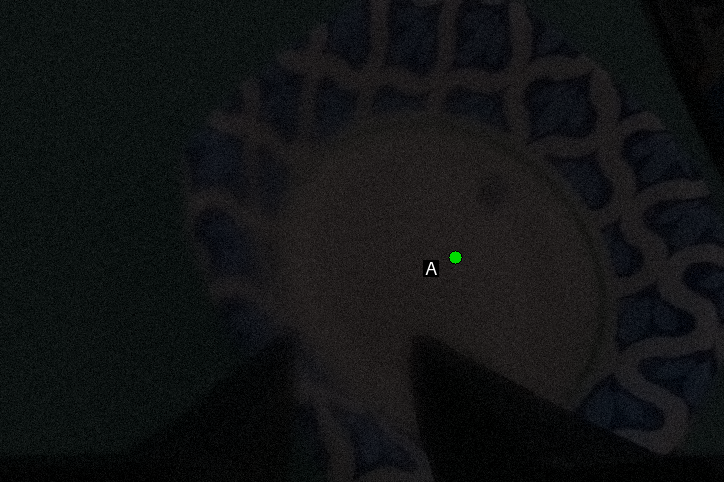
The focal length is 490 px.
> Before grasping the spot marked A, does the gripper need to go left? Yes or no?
No.
